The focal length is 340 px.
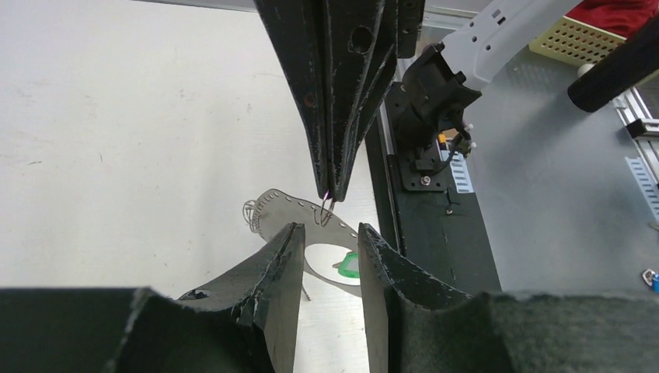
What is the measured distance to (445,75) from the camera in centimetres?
39.3

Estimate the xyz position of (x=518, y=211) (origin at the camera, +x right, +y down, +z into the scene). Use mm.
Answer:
(281, 35, 510)

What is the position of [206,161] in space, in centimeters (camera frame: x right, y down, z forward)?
(-16.6, -3.5, 43.7)

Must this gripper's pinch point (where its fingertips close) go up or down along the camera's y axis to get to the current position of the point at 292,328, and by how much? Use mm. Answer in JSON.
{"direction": "down", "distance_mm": 27}

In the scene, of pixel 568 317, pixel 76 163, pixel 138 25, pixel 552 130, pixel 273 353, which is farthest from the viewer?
pixel 552 130

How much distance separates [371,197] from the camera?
0.47m

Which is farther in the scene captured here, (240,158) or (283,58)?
(240,158)

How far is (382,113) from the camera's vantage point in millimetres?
532

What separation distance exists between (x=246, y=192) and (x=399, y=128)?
0.24 metres

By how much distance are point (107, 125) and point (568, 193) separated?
691mm

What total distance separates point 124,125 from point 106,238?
0.15m

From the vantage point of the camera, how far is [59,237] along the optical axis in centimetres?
36.5

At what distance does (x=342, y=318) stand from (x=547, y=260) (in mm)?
316

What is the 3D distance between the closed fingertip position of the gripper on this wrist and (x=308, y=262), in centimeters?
26.6

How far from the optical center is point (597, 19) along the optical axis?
63.7 centimetres

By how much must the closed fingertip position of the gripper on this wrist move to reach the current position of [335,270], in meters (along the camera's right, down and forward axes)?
(0.003, 0.080, 0.258)

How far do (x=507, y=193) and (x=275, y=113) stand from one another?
0.37m

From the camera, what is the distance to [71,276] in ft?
1.15

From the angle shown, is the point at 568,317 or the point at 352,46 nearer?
the point at 568,317

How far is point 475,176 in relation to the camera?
0.52 meters

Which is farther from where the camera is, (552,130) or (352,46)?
(552,130)

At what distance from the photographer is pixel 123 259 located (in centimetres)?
36.9

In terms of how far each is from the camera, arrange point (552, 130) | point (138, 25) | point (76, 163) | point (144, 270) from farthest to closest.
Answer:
point (552, 130)
point (138, 25)
point (76, 163)
point (144, 270)

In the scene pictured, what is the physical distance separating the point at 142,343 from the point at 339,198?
0.14 m

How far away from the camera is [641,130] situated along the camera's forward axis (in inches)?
25.15

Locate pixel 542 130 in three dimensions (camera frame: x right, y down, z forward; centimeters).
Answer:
(37.0, -10.4, 59.5)

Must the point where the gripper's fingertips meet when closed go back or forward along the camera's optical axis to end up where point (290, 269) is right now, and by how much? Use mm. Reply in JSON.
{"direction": "back", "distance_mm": 48}
